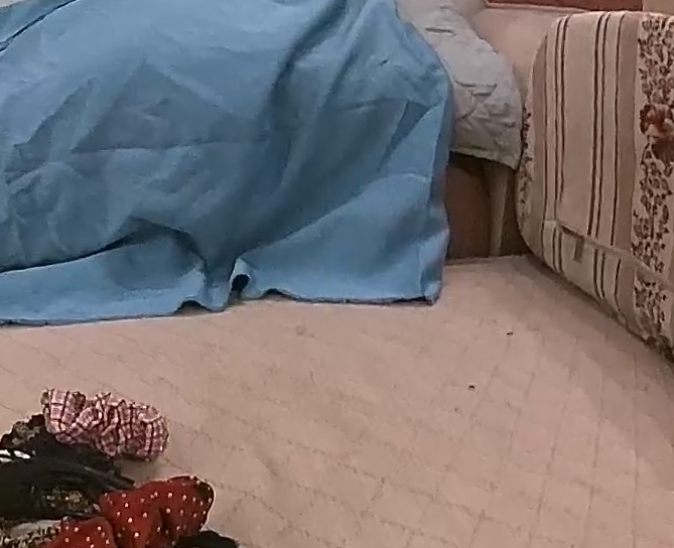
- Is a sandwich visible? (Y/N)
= N.
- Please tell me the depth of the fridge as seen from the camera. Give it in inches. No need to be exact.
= Not found.
